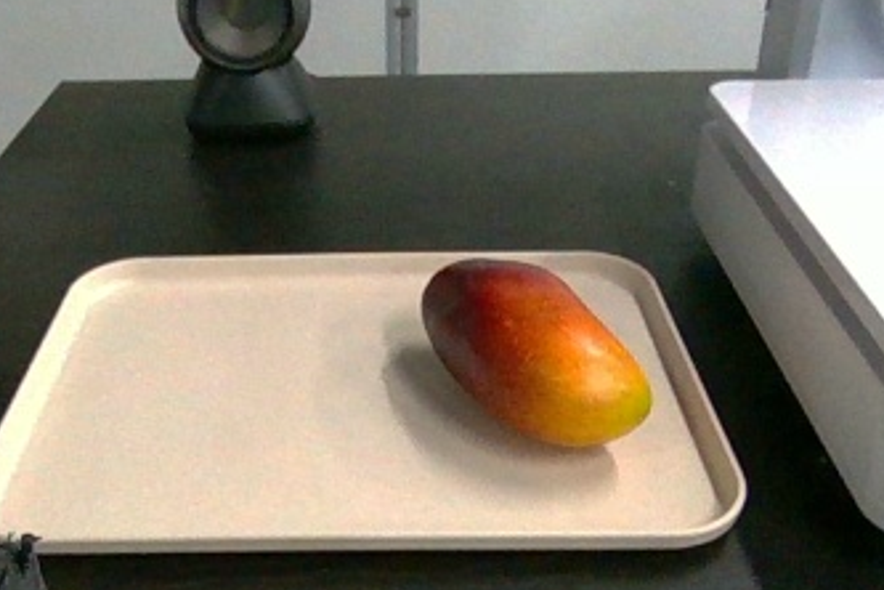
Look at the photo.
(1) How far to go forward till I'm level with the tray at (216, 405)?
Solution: Roughly 0.316 metres
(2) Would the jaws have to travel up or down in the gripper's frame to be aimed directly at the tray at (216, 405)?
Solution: Down
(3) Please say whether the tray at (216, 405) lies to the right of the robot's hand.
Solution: Nope
